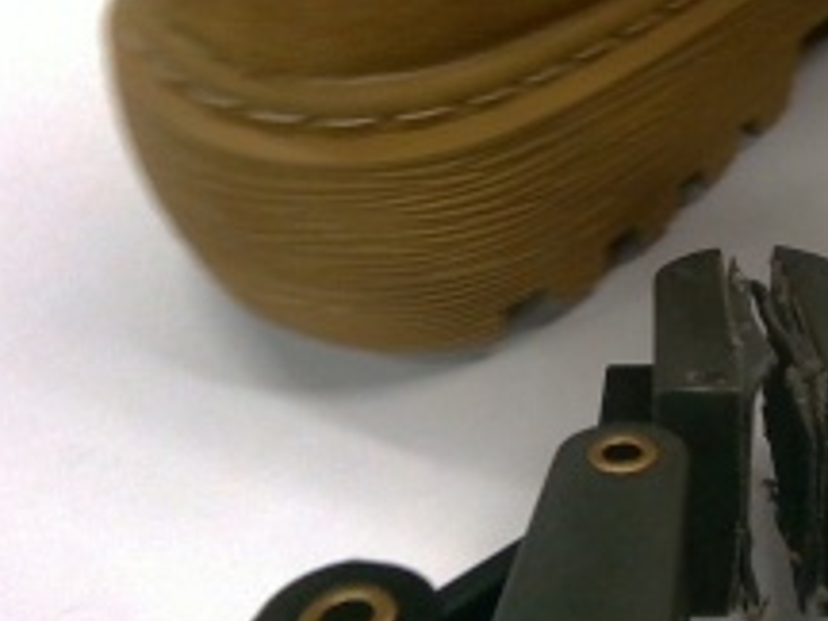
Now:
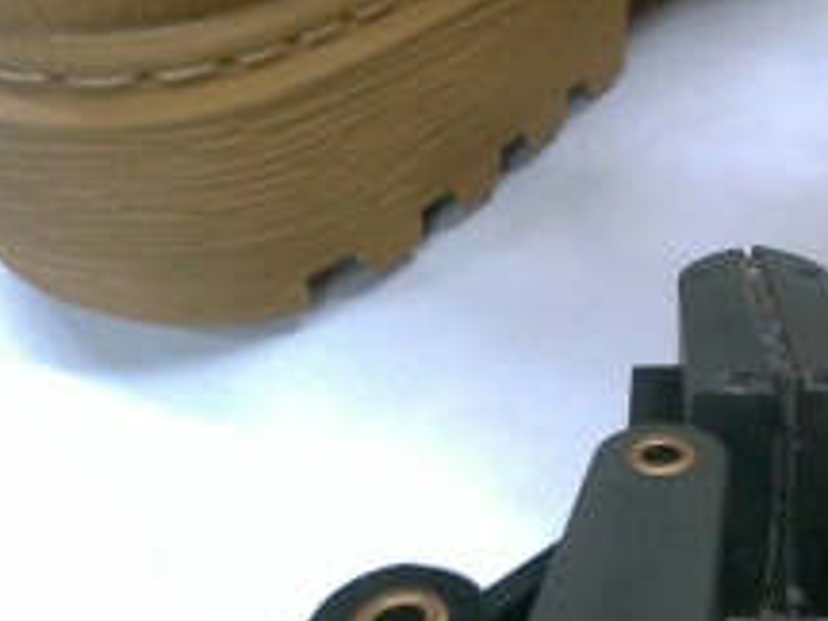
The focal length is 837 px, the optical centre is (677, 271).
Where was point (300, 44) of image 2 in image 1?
[527, 85]
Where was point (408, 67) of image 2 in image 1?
[618, 107]
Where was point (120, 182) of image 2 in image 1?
[357, 216]
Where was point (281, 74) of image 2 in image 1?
[510, 115]
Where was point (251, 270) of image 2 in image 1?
[458, 301]
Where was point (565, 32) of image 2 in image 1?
[748, 70]
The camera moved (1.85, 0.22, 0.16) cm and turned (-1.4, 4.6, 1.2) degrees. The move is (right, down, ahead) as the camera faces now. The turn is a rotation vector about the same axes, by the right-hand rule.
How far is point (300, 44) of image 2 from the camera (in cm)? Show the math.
In image 1: (527, 85)
Lens distortion: small
With the camera's turn undone = (527, 85) rotated by (1.4, -4.6, -1.2) degrees = (451, 64)
Disparity in x = 451 - 300 = 151 px
Pixels from centre = 451 - 677 = -226 px
Depth = (focal length * move right - pixels from centre * move ahead) / disparity = (837 * 1.85 - (-226) * 0.16) / 151 = (1548.45 - (-36.16)) / 151 = 1584.61 / 151 = 10.5 cm
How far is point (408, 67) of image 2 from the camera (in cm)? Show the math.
In image 1: (618, 107)
Lens distortion: small
With the camera's turn undone = (618, 107) rotated by (1.4, -4.6, -1.2) degrees = (546, 86)
Disparity in x = 546 - 408 = 138 px
Pixels from centre = 546 - 677 = -131 px
Depth = (focal length * move right - pixels from centre * move ahead) / disparity = (837 * 1.85 - (-131) * 0.16) / 138 = (1548.45 - (-20.96)) / 138 = 1569.41 / 138 = 11.4 cm
